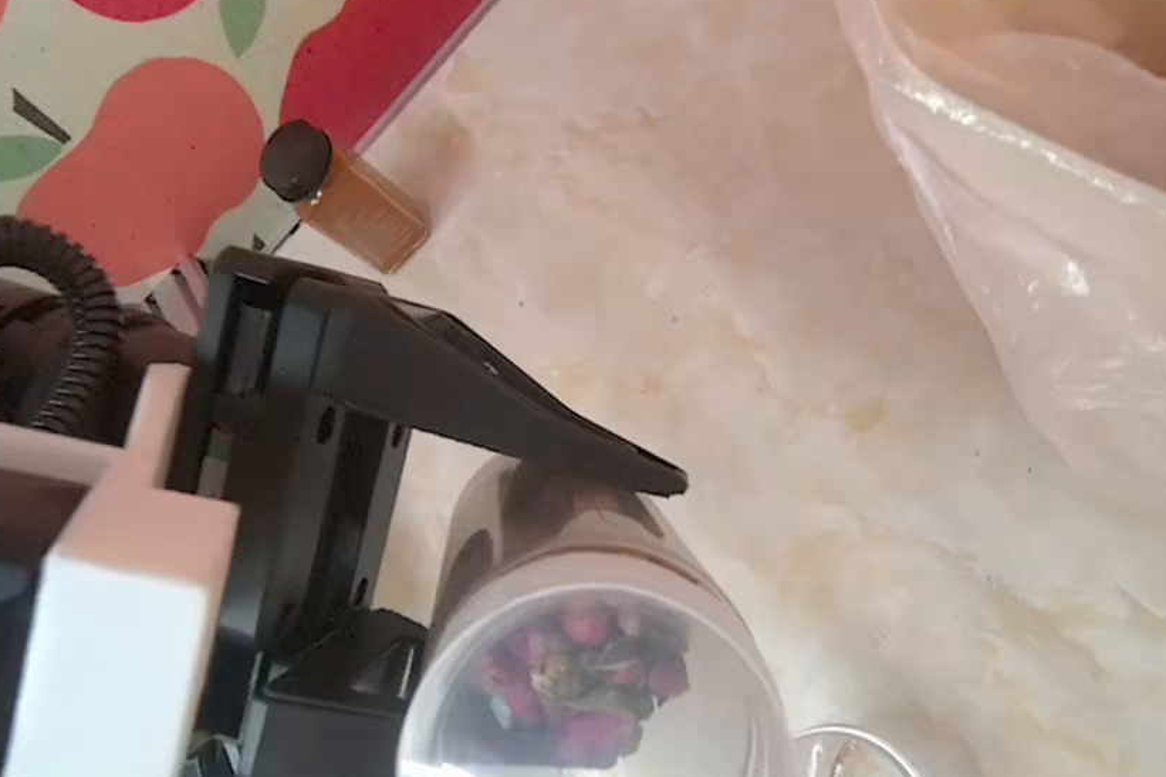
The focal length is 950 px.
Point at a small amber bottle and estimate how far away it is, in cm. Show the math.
Pixel: (327, 181)
Opposite edges: (267, 141), (414, 250)
Apparent size = sqrt((414 - 267)^2 + (250 - 141)^2) = 183 px
Real size: about 11.0 cm
Distance = focal length * real size / apparent size = 950 * 11.0 / 183 = 57.1 cm
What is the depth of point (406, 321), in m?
0.195
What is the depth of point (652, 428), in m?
0.512
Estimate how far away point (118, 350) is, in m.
0.204
